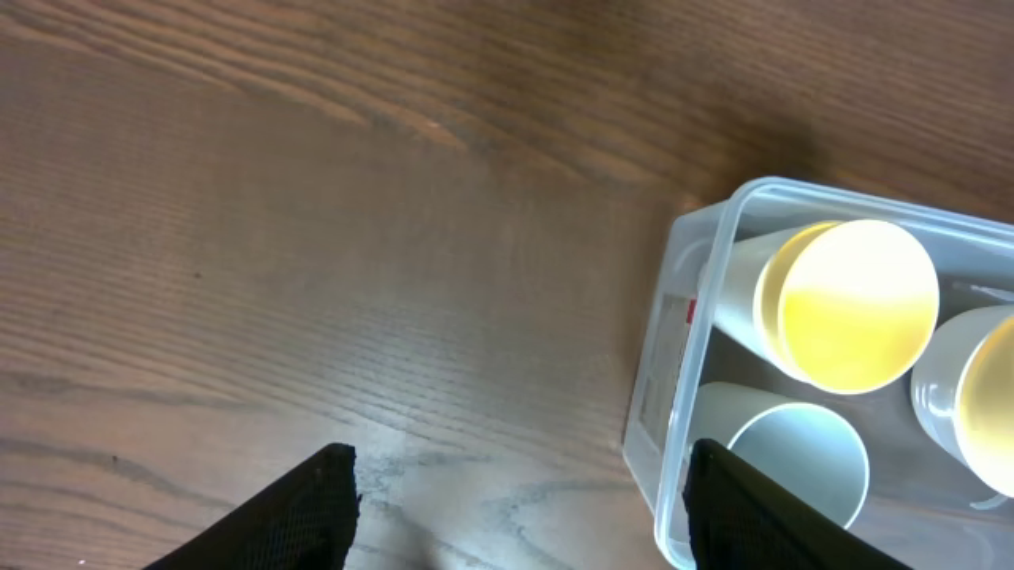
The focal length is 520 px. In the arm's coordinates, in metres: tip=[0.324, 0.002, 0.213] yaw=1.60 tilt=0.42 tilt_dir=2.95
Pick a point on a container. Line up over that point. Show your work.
Container: pixel (935, 521)
Spot straight below the gripper: (475, 322)
Error right in the picture ~ 0.320 m
Error up in the picture ~ -0.140 m
Picture right, in the arm's axes = (cos(yaw), sin(yaw)) = (cos(1.60), sin(1.60)) = (-0.029, 1.000)
Picture up, in the arm's axes = (-sin(yaw), cos(yaw)) = (-1.000, -0.029)
Move = error right * picture right + error up * picture up = 0.320 * (-0.029, 1.000) + (-0.140) * (-1.000, -0.029) = (0.131, 0.324) m
New position = tip + move = (0.324, 0.002) + (0.131, 0.324) = (0.455, 0.326) m
Distance to move = sqrt(0.131**2 + 0.324**2) = 0.349 m
Lined up before moving (within 0.02 m)? 0.349 >= 0.02, so no
